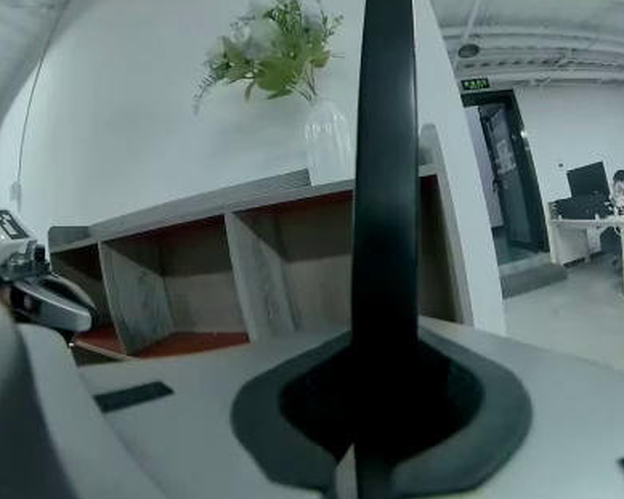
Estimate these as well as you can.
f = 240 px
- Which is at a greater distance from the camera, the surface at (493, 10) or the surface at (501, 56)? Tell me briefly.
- The surface at (501, 56) is farther.
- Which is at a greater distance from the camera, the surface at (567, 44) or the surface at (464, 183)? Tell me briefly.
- The surface at (567, 44) is farther.
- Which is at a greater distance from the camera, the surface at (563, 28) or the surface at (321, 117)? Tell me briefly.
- The surface at (563, 28) is farther.
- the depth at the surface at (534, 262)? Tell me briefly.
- Around 2.289 m.
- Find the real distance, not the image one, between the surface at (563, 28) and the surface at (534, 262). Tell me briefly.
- Straight line: 2.874 m.
